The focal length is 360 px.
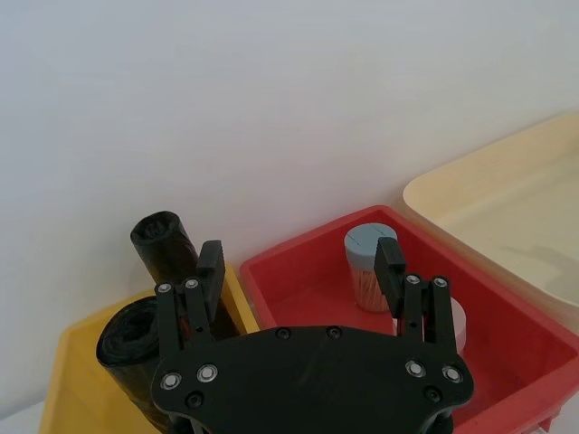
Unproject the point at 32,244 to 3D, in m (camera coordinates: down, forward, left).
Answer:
(0.022, 0.300, 0.219)

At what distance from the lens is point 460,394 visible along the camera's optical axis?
0.100m

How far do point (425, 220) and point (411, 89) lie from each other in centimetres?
15.5

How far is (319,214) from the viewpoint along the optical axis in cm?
41.7

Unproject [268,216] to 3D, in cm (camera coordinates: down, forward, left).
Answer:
(-0.2, 38.8, 2.2)

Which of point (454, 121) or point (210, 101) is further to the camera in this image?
point (454, 121)

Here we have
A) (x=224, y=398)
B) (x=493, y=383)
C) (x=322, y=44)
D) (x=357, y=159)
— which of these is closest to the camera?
(x=224, y=398)

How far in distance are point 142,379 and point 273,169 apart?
0.238 meters

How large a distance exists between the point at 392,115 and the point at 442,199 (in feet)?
0.460

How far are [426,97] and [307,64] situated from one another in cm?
16.4

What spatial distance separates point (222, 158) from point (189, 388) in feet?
0.871

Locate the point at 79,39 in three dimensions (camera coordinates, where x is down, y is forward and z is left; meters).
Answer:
(-0.134, 0.264, 0.157)

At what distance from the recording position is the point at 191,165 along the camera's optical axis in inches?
13.14

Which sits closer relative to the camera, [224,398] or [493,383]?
[224,398]

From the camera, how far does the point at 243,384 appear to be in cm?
10.4

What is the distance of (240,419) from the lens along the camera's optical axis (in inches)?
3.71

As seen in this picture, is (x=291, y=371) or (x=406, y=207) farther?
(x=406, y=207)

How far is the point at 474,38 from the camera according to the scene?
41.8cm

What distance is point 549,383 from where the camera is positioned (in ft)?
0.699

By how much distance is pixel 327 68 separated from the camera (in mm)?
356

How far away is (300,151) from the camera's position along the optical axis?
1.239 feet

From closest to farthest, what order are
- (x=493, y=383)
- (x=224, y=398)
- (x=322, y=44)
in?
(x=224, y=398) → (x=493, y=383) → (x=322, y=44)

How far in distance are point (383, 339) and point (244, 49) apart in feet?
0.935
